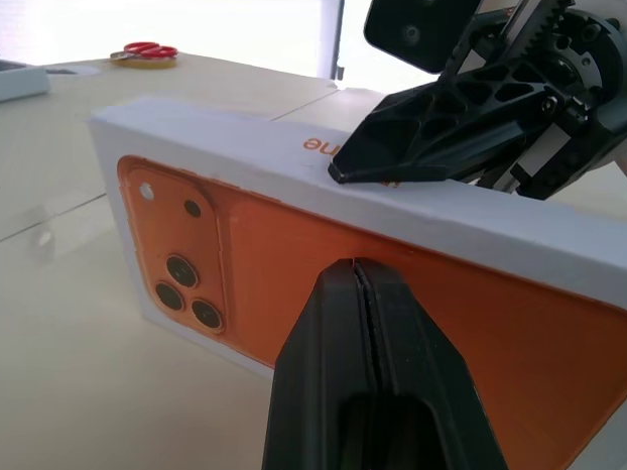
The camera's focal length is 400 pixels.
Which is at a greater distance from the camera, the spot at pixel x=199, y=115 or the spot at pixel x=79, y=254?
spot at pixel x=79, y=254
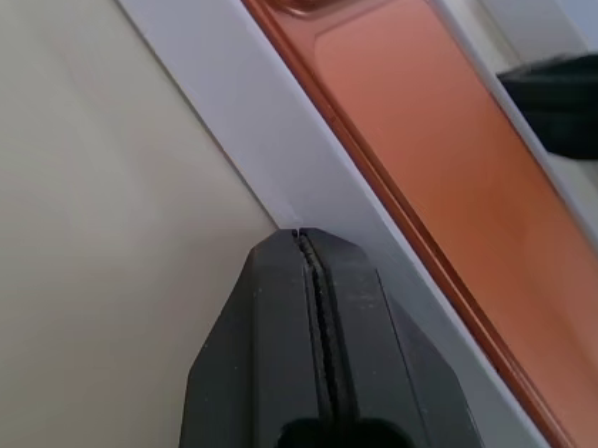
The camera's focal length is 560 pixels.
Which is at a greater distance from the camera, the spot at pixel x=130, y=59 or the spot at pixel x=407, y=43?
spot at pixel x=407, y=43
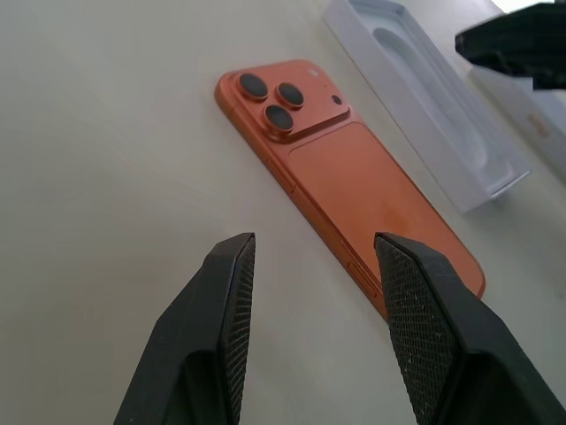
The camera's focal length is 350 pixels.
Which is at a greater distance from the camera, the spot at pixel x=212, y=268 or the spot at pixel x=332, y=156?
spot at pixel x=332, y=156
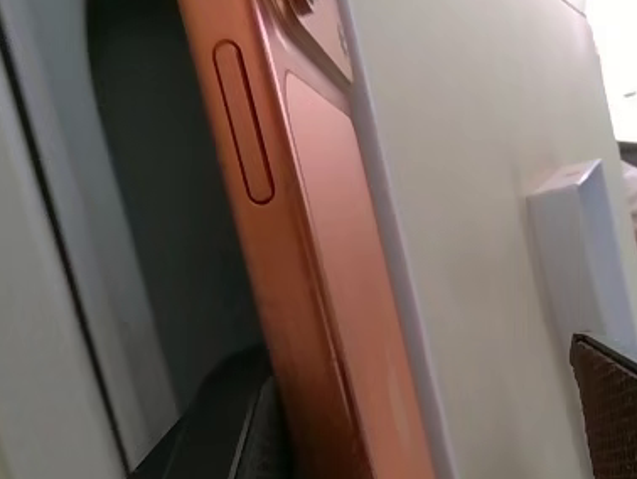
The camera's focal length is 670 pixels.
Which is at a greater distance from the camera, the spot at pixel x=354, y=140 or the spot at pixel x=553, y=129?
spot at pixel x=553, y=129
